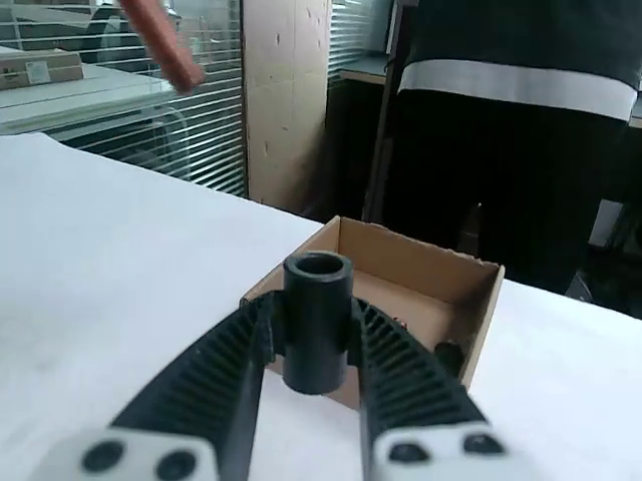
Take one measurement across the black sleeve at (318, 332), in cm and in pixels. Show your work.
Real size ≈ 4.2 cm
Edge pixels: (318, 252), (318, 394)
Apparent size = 394 - 252 = 142 px
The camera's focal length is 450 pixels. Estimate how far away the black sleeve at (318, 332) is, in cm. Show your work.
Depth = focal length × real size / apparent size = 450 × 4.2 / 142 = 13.3 cm
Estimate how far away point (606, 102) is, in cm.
65.5
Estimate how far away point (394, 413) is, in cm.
8.6
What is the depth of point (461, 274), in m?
0.39
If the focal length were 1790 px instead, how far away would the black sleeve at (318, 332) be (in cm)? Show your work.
Depth = focal length × real size / apparent size = 1790 × 4.2 / 142 = 52.9 cm
